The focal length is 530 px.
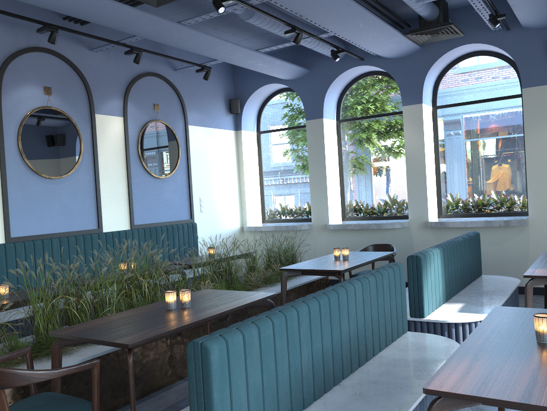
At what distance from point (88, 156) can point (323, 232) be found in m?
3.81

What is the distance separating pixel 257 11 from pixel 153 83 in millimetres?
2606

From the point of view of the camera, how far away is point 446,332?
4.09 metres

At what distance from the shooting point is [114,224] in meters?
6.96

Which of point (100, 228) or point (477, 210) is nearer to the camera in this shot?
point (100, 228)

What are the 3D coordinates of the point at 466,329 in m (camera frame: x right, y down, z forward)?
(1.49, 0.95, 4.07)

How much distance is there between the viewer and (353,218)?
8.74 m

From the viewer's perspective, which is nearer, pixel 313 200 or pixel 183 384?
pixel 183 384

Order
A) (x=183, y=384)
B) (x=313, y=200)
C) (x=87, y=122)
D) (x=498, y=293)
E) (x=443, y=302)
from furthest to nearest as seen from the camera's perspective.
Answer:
(x=313, y=200) → (x=87, y=122) → (x=498, y=293) → (x=443, y=302) → (x=183, y=384)

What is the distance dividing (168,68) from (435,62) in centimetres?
390

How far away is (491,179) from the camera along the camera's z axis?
7.58 meters

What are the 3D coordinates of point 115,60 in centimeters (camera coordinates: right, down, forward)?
(-213, -195, 709)

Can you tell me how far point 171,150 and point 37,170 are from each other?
2273 mm

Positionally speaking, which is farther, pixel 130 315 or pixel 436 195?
pixel 436 195

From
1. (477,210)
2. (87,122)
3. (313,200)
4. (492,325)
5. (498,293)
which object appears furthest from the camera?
(313,200)

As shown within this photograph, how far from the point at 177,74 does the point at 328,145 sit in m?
2.63

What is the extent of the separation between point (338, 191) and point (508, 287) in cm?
395

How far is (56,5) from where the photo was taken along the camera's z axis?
4.89 meters

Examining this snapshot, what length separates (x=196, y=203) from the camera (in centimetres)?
836

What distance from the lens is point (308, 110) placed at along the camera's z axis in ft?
28.1

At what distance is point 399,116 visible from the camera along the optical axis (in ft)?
27.1

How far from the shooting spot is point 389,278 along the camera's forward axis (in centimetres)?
353

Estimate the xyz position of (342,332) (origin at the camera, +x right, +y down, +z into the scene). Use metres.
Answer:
(0.38, 0.70, 2.89)
